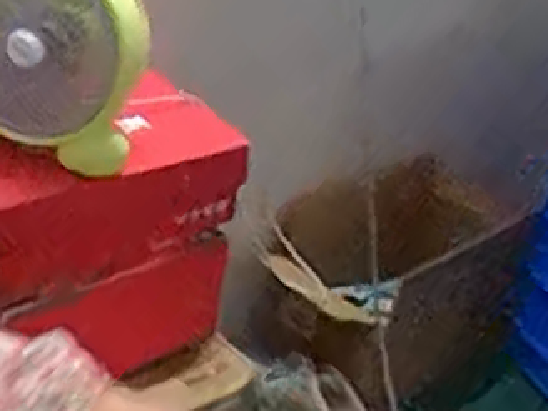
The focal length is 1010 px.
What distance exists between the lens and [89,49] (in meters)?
1.01

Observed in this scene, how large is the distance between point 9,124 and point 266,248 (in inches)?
24.21

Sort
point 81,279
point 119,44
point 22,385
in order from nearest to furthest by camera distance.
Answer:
1. point 22,385
2. point 119,44
3. point 81,279

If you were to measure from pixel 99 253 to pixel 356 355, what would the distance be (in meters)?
0.49

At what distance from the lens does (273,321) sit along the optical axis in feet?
5.03

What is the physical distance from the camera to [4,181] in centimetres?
106.2

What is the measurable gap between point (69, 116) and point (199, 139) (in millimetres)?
187

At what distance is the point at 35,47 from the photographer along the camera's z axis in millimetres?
1011

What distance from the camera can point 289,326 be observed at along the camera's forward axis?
1.52 m

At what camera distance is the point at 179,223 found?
1.16 meters

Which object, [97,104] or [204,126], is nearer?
[97,104]

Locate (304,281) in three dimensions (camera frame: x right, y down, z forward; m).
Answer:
(0.046, 0.115, 1.553)

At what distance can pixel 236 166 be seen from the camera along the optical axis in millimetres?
1161

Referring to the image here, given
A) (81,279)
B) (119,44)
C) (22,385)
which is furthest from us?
(81,279)

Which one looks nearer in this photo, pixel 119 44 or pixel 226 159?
pixel 119 44

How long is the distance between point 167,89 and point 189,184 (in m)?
0.13

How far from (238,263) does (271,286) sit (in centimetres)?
6.2

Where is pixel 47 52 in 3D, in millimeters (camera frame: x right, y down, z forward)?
(-228, -154, 1008)

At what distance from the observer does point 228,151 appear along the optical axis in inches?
45.73

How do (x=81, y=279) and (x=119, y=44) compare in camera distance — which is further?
(x=81, y=279)

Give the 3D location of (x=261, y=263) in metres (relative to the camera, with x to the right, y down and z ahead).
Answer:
(-0.019, 0.087, 1.546)

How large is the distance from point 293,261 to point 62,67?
66.3 cm

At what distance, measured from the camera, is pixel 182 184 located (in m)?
1.15
